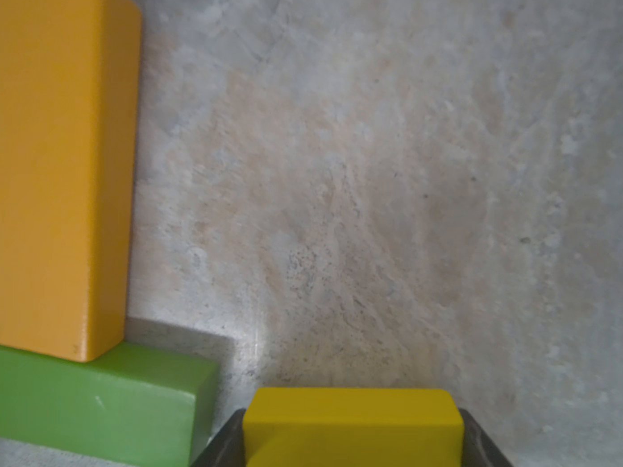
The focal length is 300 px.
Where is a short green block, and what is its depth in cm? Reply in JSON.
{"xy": [95, 408], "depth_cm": 8.8}
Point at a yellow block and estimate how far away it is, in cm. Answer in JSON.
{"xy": [352, 445], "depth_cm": 7.7}
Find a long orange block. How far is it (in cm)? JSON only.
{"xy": [55, 162], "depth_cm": 7.6}
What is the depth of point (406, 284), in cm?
9.4
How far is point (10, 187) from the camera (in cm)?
7.7
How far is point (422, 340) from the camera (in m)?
0.097
